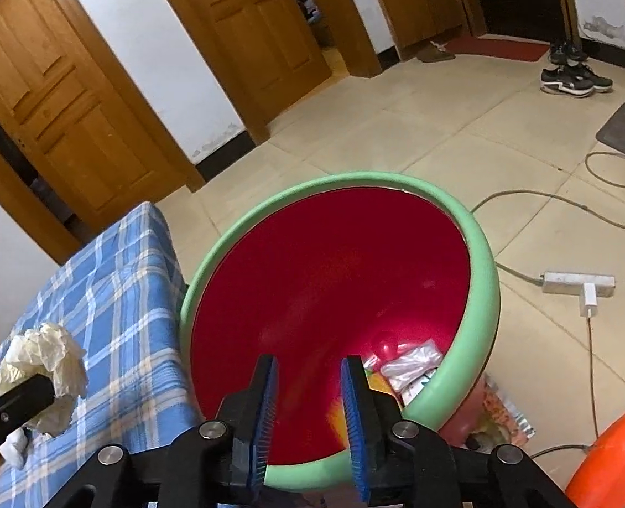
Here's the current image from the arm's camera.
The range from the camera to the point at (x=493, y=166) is 99.5 cm.
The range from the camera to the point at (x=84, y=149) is 165.4 cm.
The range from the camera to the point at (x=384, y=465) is 6.7 cm.
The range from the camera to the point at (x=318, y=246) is 33.3 cm.
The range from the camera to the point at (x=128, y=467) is 5.8 cm.
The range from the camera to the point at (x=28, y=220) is 137.6 cm.
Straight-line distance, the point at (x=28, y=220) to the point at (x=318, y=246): 187.5 cm.
